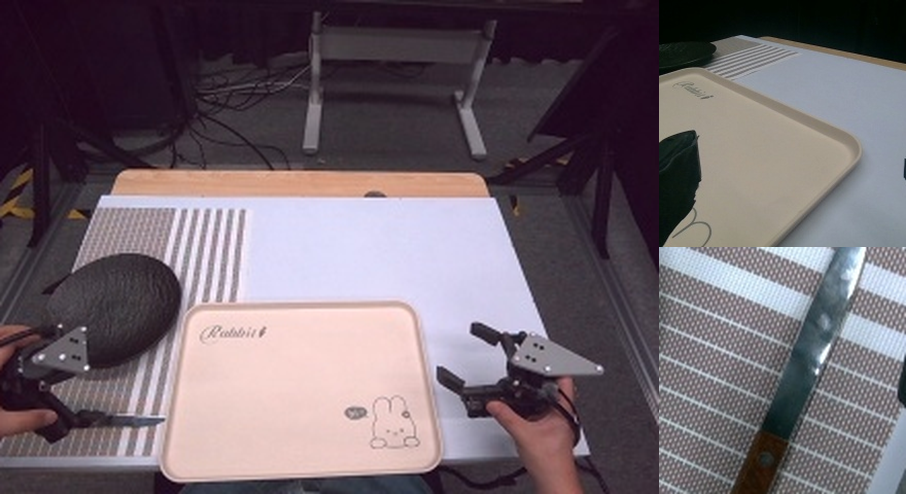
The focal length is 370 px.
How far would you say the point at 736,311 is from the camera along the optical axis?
0.161 m

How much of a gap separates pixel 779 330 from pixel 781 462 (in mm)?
55

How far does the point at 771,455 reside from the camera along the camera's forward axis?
156 mm

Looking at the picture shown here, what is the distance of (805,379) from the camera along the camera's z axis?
0.156 metres

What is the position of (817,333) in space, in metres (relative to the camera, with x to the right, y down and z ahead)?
(0.014, -0.015, 0.156)

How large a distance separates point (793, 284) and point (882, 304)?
0.039 m

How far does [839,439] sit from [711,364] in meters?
0.064

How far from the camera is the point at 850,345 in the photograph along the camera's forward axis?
166mm

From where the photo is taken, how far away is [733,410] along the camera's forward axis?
0.530ft

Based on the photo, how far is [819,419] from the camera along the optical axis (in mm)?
165

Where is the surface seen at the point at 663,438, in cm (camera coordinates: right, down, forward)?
(-5.2, 3.0, 15.9)

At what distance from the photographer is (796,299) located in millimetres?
163

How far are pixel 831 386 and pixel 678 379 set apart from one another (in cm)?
6.6

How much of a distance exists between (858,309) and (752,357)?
0.163 ft

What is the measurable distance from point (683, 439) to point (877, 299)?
10.3cm

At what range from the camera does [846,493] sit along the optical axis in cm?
16.8

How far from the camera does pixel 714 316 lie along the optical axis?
0.160 metres

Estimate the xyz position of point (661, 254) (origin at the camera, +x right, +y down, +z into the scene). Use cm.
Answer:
(-5.4, -5.2, 15.8)
